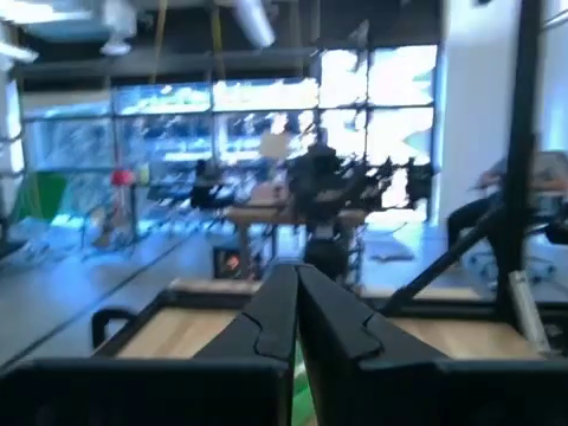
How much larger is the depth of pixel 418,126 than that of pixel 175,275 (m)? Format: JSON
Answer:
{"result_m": 0.71}
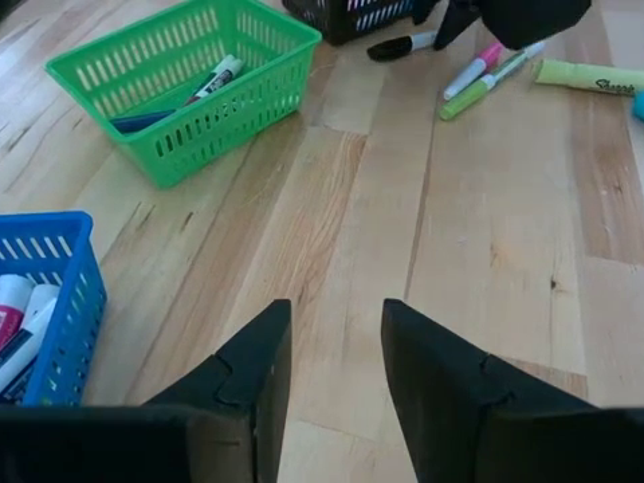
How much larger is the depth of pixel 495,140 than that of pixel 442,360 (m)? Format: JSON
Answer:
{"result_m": 0.24}
